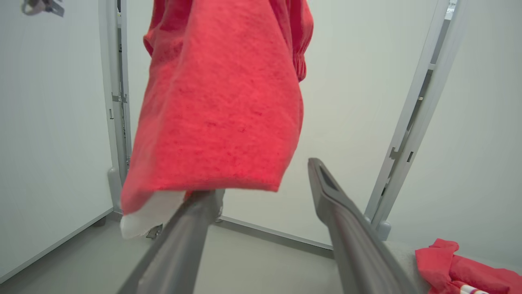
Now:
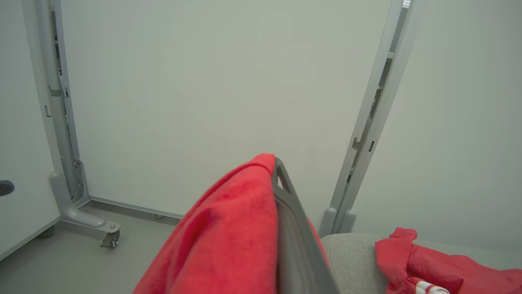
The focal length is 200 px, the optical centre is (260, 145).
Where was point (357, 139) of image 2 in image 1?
[395, 149]
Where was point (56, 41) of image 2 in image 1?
[120, 53]
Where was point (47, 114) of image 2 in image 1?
[111, 117]
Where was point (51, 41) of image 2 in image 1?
[116, 54]
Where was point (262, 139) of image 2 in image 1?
[298, 145]
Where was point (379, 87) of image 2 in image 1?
[419, 98]
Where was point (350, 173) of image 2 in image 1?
[387, 183]
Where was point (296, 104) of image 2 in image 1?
[334, 113]
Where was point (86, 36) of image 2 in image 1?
[145, 50]
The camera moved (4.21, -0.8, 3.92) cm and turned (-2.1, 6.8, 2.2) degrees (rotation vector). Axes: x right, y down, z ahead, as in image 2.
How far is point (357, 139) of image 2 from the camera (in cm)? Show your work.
Match in image 1: (395, 149)
Lens distortion: small
Without the rotation = (395, 149) rotated by (2.1, -6.8, -2.2) degrees = (363, 137)
Disparity in x = 363 - 357 = 6 px, too small to triangulate
Depth by eye ≈ 64.2 cm
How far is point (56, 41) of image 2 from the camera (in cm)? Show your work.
Match in image 1: (120, 53)
Lens distortion: too large to triangulate
Depth by eye ≈ 60.8 cm
